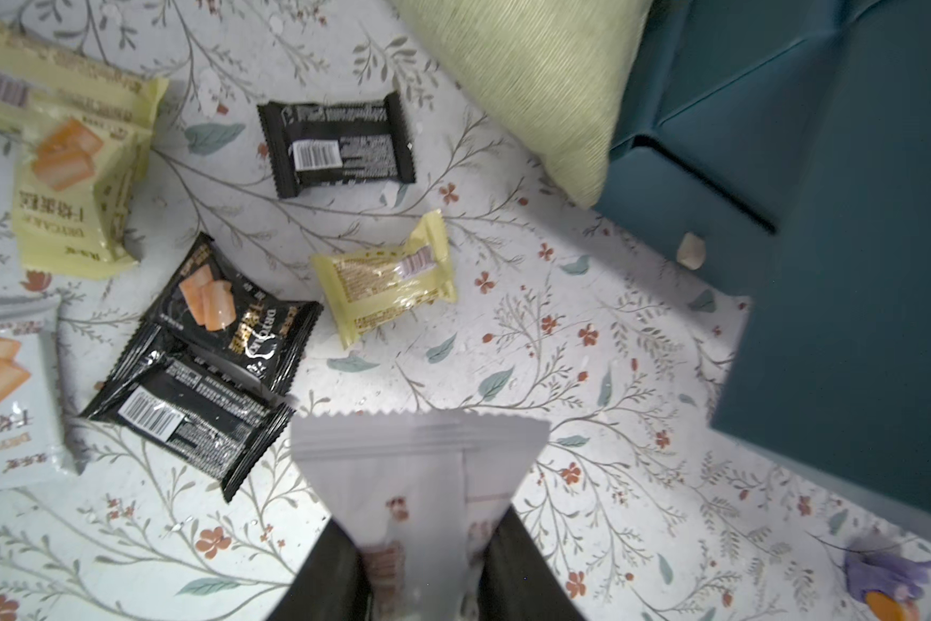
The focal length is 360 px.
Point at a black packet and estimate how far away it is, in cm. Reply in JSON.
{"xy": [341, 143], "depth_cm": 21.2}
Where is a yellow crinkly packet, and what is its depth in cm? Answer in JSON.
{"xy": [377, 283], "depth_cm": 20.4}
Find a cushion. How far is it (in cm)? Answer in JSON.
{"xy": [537, 43], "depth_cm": 17.2}
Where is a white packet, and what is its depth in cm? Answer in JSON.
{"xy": [14, 357], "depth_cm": 16.6}
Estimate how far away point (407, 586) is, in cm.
7.1
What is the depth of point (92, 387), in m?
0.183
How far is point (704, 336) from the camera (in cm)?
31.3
